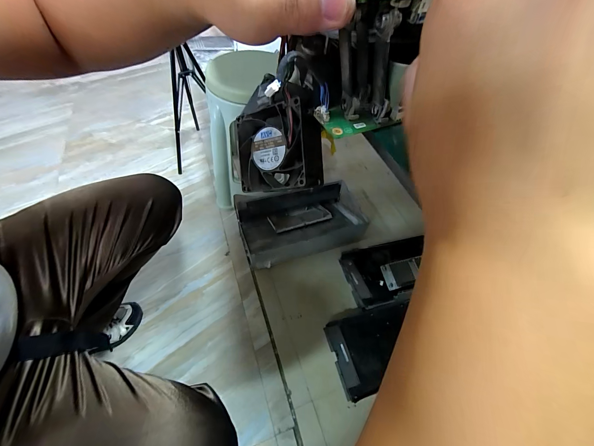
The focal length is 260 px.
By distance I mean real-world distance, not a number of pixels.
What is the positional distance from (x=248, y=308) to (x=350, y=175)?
0.735 metres

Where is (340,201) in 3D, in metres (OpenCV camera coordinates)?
(0.182, -0.091, 1.084)

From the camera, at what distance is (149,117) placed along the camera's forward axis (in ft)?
4.501

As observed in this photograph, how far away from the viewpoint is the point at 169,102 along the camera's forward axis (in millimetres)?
1469

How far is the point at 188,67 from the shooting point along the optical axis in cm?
93.0

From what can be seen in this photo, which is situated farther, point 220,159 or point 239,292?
point 220,159

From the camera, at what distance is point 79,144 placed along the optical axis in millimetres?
1201

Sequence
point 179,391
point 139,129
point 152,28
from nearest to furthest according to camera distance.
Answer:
point 152,28, point 179,391, point 139,129

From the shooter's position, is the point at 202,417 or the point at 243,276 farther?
the point at 243,276

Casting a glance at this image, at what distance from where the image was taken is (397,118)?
0.176 metres

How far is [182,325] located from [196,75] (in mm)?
876

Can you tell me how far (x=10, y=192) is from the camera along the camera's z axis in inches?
40.53

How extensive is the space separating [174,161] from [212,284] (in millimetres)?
656

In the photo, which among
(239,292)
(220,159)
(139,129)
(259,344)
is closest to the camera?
(259,344)

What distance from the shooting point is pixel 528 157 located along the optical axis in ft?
0.249

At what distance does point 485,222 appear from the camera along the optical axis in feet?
0.273

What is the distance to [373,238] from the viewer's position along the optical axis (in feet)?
3.364

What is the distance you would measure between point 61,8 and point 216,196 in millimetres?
863

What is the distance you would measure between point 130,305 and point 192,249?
255 millimetres

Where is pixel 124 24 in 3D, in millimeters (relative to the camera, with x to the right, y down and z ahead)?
(-140, -161, 209)

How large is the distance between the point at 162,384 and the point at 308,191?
77.6cm

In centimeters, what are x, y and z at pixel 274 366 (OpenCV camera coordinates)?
(-6.3, 40.6, 72.6)

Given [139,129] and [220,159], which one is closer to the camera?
[220,159]
